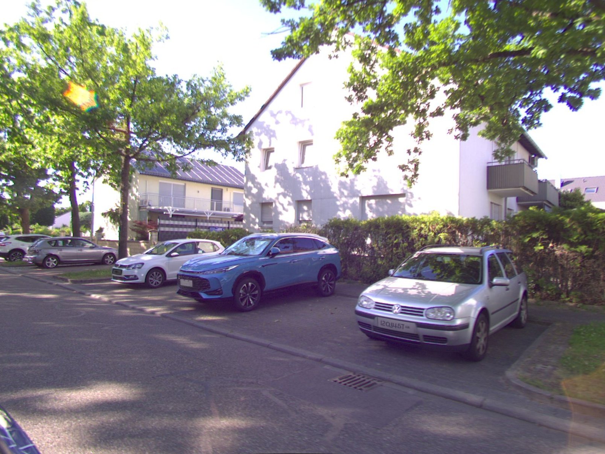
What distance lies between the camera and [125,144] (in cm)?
1268

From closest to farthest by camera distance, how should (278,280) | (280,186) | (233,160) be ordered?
1. (278,280)
2. (233,160)
3. (280,186)

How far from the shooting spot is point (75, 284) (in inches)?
483

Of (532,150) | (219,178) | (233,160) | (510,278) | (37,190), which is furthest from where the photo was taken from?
(219,178)

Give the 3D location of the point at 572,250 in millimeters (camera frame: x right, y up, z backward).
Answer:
(6086, -513, -8635)

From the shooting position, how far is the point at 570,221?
854 centimetres

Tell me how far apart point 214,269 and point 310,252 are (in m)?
2.84

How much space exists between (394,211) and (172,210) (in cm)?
1670

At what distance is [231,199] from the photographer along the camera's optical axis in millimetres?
35680

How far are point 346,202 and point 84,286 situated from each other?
1013cm

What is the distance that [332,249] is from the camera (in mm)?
10521

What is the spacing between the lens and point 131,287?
1178cm

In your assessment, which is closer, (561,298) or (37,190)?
(561,298)

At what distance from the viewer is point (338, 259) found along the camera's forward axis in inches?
409

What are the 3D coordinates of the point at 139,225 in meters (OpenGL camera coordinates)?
(-11.05, 0.11, -25.40)

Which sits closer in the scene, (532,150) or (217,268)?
(217,268)

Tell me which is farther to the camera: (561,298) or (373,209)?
(373,209)

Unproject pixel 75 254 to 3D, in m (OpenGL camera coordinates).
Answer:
(-11.20, -1.32, -18.40)

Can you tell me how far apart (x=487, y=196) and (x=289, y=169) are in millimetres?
8732

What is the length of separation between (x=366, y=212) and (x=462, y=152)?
4171 millimetres

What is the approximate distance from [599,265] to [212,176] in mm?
30943

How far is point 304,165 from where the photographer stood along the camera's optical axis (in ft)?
58.4

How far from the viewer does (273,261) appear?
8563mm
